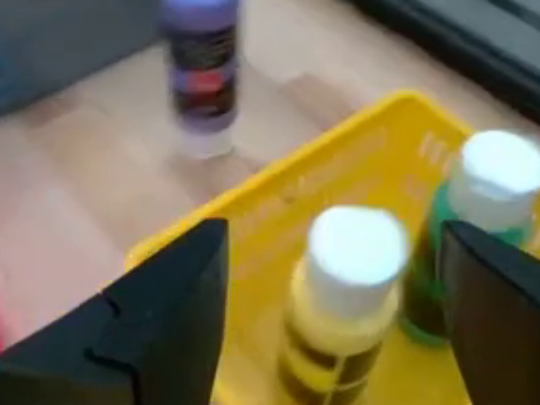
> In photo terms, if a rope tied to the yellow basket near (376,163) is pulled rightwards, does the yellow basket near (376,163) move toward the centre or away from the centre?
away from the centre
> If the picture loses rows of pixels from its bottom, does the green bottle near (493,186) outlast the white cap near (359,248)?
yes
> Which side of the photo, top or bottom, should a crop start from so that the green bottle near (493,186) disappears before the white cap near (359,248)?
top
